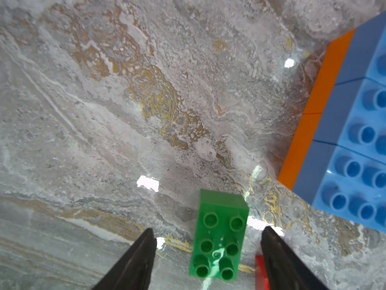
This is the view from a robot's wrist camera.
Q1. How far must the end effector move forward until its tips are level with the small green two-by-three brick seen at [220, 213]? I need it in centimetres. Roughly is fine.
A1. ~1 cm

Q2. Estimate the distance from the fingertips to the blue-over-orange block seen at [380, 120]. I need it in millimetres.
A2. ~104 mm

